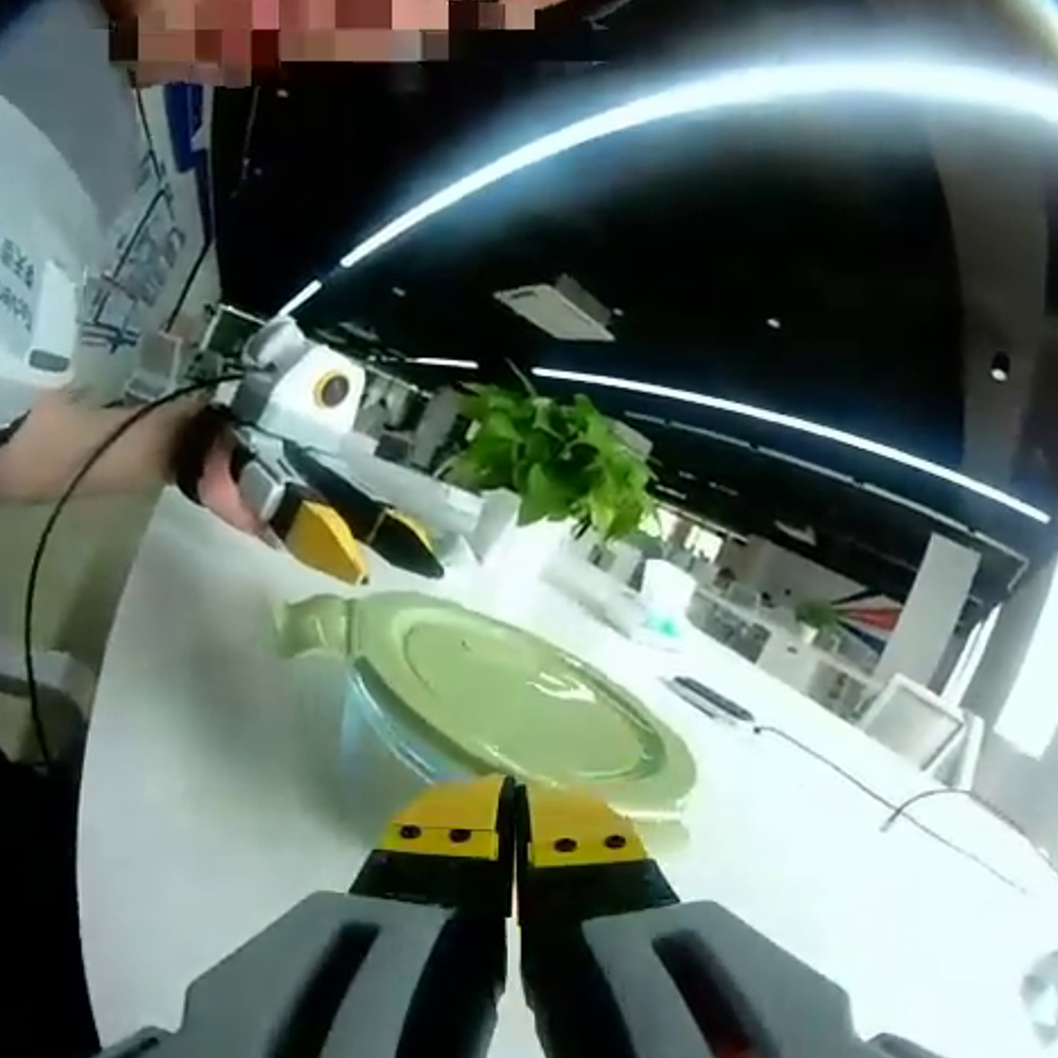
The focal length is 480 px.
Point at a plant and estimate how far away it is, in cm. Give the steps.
Location: (547, 449)
Endpoints: (470, 442), (649, 479)
Size in pixels = sqrt((649 - 470)^2 + (479 - 442)^2) = 183 px
Actual size: about 28.4 cm
Distance = focal length * actual size / size in pixels = 480 * 28.4 / 183 = 74.5 cm
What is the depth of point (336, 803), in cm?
17.5
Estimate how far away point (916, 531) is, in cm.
400.3
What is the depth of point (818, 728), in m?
0.705
